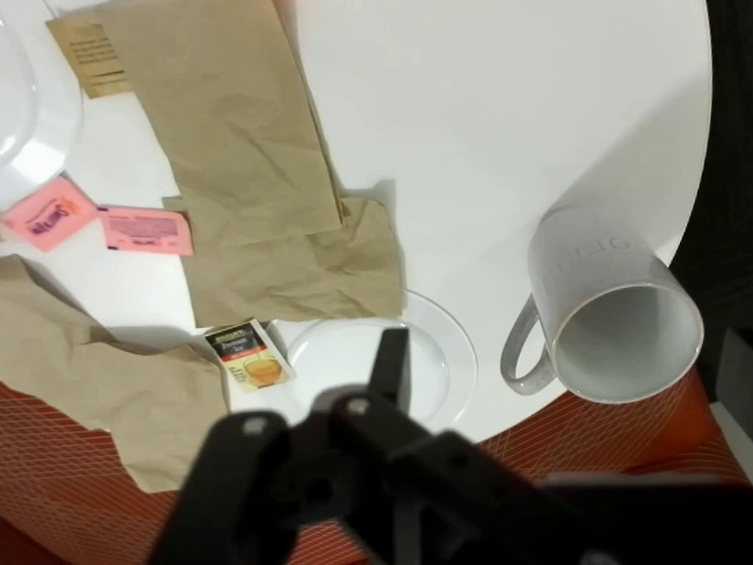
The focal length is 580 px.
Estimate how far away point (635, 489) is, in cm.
9.4
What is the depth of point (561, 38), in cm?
35.4
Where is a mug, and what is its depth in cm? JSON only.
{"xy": [612, 307], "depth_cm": 40.2}
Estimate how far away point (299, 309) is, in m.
0.440
